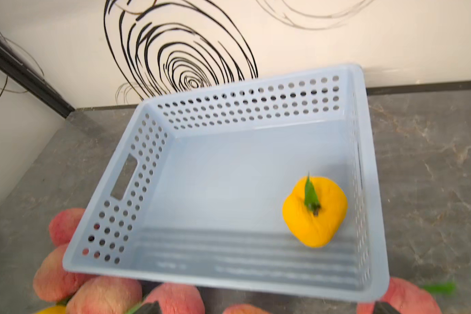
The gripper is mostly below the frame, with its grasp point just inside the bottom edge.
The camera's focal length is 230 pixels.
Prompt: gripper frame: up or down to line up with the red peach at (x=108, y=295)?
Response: Down

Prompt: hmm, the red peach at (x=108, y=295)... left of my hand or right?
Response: Left

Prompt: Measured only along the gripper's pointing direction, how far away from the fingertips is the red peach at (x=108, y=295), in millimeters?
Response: 107mm

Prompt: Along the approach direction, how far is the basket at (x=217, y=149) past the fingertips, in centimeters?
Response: 30.8cm

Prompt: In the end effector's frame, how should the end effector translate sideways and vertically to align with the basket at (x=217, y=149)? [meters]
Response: 0.086m left / 0.038m down

